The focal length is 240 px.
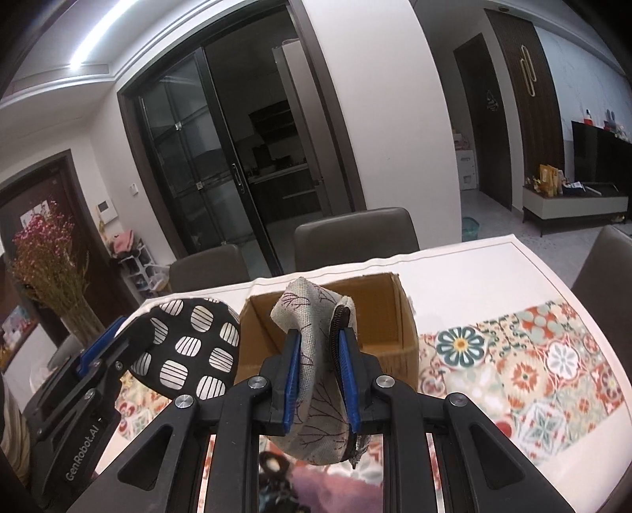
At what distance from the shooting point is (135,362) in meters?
0.109

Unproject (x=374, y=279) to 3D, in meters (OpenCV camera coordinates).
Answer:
(0.078, 0.011, 0.344)

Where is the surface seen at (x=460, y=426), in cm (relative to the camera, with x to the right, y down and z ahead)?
(4.1, 4.5, 5.1)

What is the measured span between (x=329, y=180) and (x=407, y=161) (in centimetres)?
54.7

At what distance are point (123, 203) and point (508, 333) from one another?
253.3cm

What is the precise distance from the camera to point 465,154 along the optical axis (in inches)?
106.26

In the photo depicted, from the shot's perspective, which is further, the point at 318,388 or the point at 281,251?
the point at 281,251

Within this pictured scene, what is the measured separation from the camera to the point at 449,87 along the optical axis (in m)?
2.375

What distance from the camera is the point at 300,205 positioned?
11.368ft

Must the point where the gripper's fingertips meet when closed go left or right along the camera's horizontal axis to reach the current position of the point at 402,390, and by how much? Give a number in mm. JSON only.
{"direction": "right", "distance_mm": 26}

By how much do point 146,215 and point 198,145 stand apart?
766 mm

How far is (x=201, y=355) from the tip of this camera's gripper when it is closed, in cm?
8.4

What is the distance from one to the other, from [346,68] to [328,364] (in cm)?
142.5

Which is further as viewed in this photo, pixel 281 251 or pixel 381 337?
pixel 281 251

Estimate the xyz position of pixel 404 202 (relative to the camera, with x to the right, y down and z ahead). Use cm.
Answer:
(50.4, -41.5, 134.3)

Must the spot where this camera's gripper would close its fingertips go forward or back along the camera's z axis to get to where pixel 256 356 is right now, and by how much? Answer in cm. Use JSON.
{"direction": "forward", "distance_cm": 23.0}

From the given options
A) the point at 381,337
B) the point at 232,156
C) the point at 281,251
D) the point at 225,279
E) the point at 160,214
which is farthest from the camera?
the point at 281,251

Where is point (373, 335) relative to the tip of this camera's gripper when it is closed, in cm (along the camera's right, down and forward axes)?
(9.0, 7.1, 26.8)

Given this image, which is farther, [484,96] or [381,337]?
[484,96]

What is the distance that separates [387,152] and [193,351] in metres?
1.358

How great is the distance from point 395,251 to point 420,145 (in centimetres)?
85.9

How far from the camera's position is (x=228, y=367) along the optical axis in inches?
5.96

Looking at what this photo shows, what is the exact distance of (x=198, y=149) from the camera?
141.4 centimetres

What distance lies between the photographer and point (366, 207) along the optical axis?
140.3 centimetres

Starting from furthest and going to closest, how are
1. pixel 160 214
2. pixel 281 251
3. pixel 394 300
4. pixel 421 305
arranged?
1. pixel 281 251
2. pixel 160 214
3. pixel 421 305
4. pixel 394 300

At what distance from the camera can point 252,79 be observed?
8.486 ft

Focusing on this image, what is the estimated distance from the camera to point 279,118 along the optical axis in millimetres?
2973
